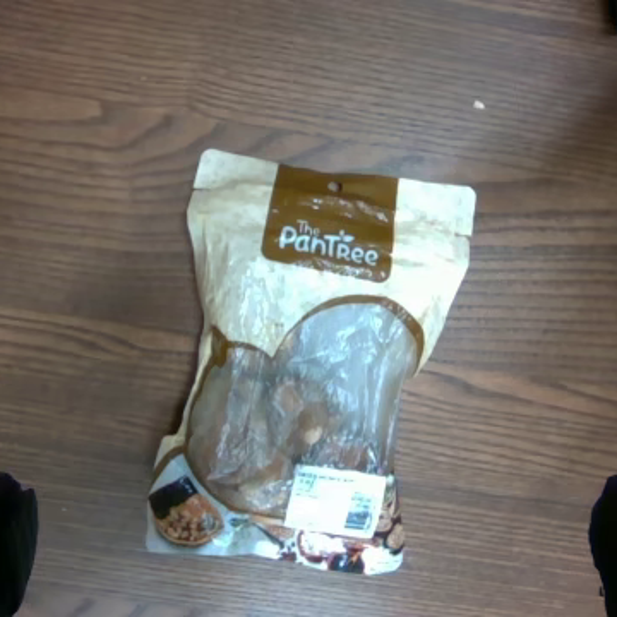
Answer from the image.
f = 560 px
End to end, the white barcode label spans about 0.049 m.
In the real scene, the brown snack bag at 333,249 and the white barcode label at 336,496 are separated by 0.131 m, point to point.
